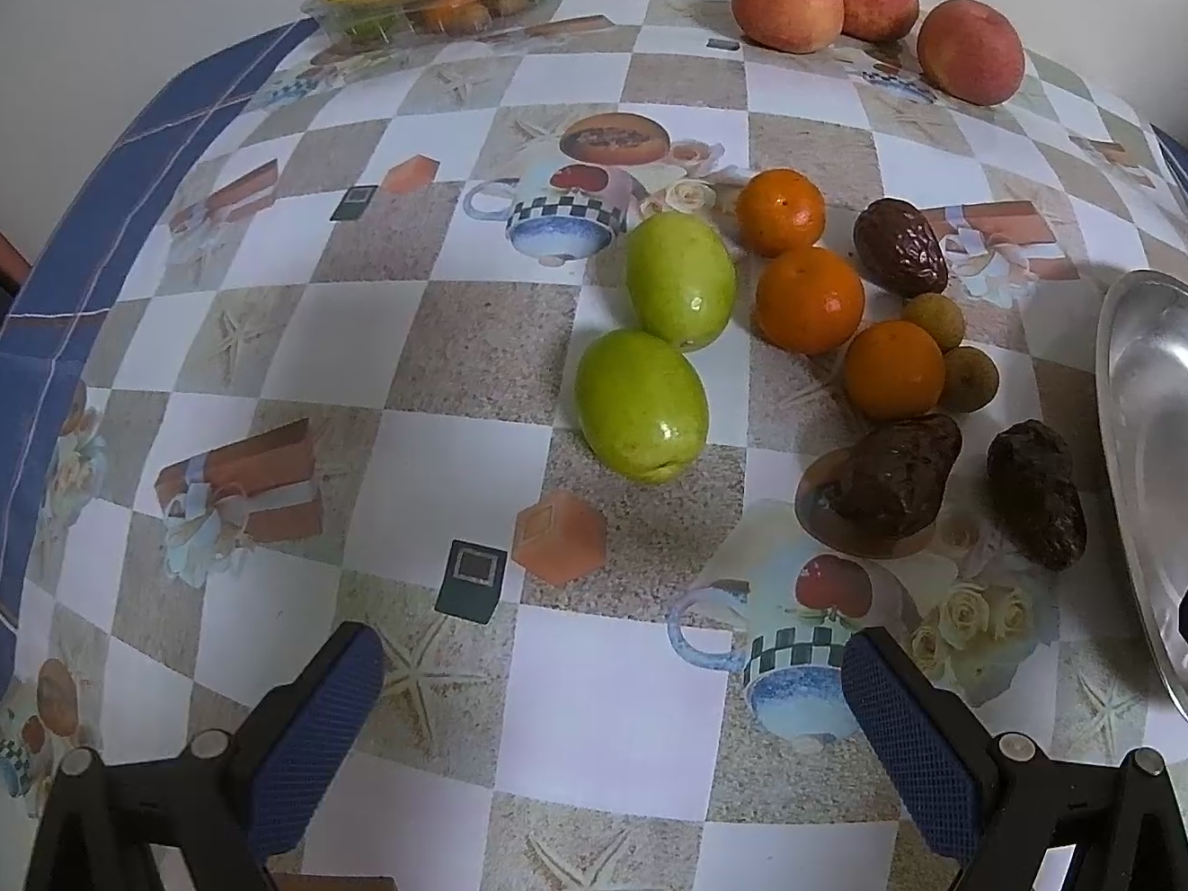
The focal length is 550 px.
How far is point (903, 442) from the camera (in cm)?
15.2
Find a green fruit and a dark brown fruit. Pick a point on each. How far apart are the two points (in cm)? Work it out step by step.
Green fruit: at (641, 397), depth ≈ 15.4 cm
Dark brown fruit: at (1030, 462), depth ≈ 14.6 cm
Gap across the image ≈ 13.4 cm
Depth gap = 15.4 − 14.6 = 0.8 cm
Distance = √(gap across the image² + depth gap²) = √(13.4² + 0.8²) = 13.4 cm
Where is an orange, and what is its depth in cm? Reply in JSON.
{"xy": [811, 292], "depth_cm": 16.9}
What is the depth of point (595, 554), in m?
0.17
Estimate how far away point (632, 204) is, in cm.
22.2
